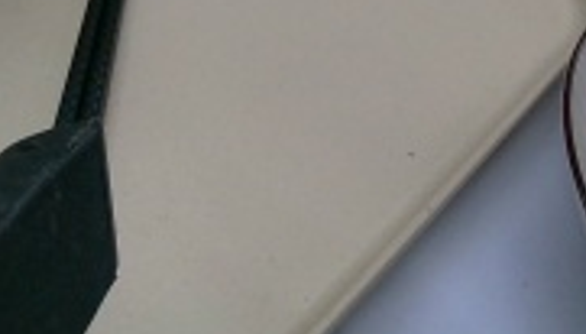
1. Looking at this photo, is point column 467, row 37 or point column 205, row 283 farther from where the picture was taken?
1. point column 205, row 283 2. point column 467, row 37
2
2. For my depth test, please say which of point column 218, row 4 and point column 228, row 280 is the farther object.
1. point column 228, row 280 2. point column 218, row 4
2
3. Check: point column 484, row 37 nearer than 300 mm to camera?
1. No 2. Yes
2
4. How far away does point column 360, row 170 sit from the point where this was shot?
1. 351 mm 2. 676 mm 3. 1304 mm 4. 182 mm
4
5. Any idea how far point column 348, row 157 is from point column 360, row 170?
5 mm
6. If I'm looking through this camera, how far away is point column 348, row 157?
1. 296 mm 2. 474 mm 3. 759 mm 4. 185 mm
4
